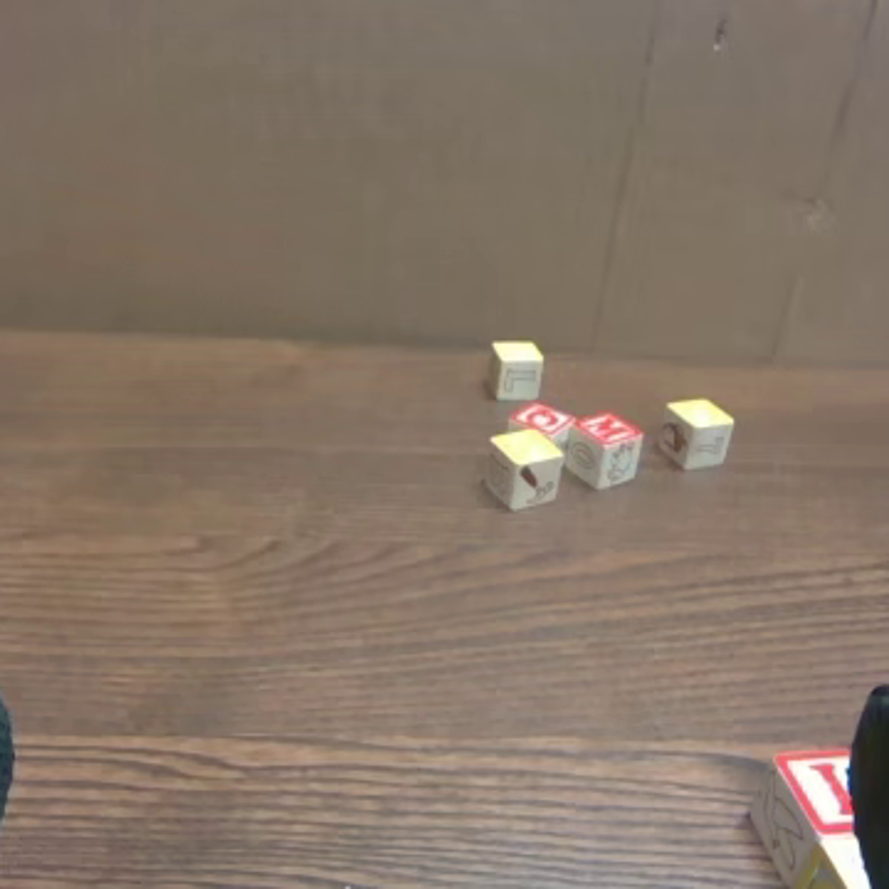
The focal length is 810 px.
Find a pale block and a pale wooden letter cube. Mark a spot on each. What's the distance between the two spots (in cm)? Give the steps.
Pale block: at (601, 440), depth ~ 44.8 cm
Pale wooden letter cube: at (524, 460), depth ~ 42.5 cm
Difference in the image plane ~ 4.7 cm
Depth difference = 44.8 - 42.5 = 2.3 cm
Total distance = sqrt(difference in the image plane**2 + depth difference**2) = sqrt(4.7**2 + 2.3**2) = 5.2 cm
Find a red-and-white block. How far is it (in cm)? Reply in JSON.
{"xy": [803, 818], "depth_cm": 24.7}
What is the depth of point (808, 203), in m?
0.577
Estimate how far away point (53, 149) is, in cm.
56.1
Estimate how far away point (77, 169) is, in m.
0.568
